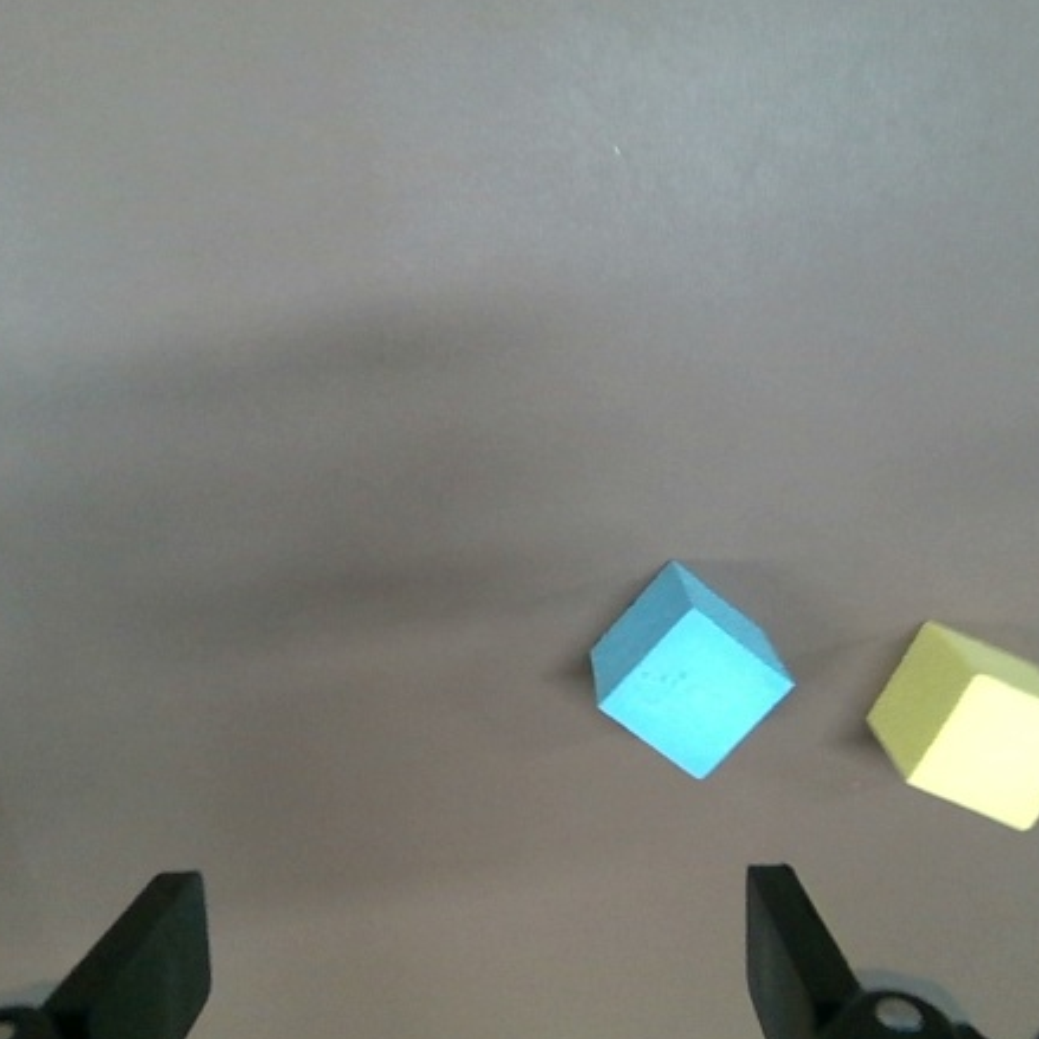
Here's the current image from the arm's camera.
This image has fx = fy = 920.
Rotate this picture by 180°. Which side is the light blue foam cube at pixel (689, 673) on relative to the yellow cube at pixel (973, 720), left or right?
Right
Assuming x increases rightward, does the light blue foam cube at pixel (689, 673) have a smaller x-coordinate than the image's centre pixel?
No
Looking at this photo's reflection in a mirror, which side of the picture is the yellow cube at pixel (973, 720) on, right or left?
Left
